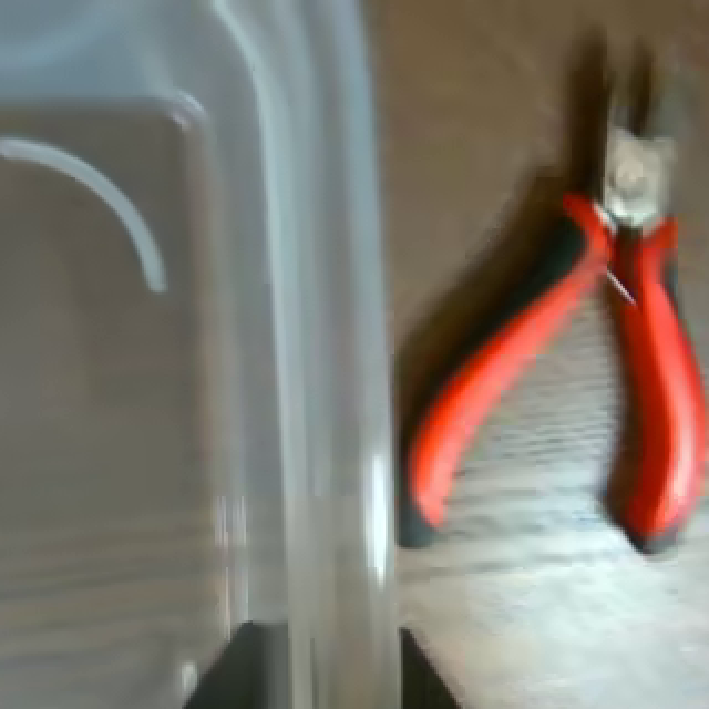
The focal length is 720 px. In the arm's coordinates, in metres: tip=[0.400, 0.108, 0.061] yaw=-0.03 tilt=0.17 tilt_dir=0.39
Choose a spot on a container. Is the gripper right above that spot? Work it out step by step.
Container: at (5, 424)
Going straight down, the gripper lands at: (266, 434)
Offset right in the image ≈ -0.055 m
Offset up in the image ≈ 0.006 m
Image right, in the arm's axes = (cos(yaw), sin(yaw)) = (cos(-0.03), sin(-0.03)) = (1.000, -0.030)
Image up, in the arm's axes = (-sin(yaw), cos(yaw)) = (0.030, 1.000)
Move = offset right × image right + offset up × image up = -0.055 × (1.000, -0.030) + 0.006 × (0.030, 1.000) = (-0.055, 0.008) m
Target = tip + move = (0.400, 0.108) + (-0.055, 0.008) = (0.345, 0.116) m
Length of the move = √((-0.055)² + 0.008²) = 0.056 m
Lined up (within 0.02 m)? 0.056 ≥ 0.02, so no
